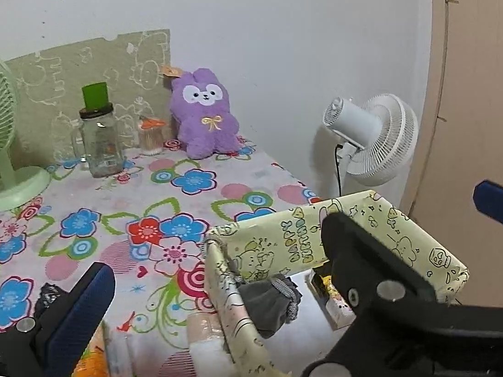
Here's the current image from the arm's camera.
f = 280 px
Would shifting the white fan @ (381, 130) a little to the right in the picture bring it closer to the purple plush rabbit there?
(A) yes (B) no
(B)
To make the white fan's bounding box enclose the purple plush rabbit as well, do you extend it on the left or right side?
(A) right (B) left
(B)
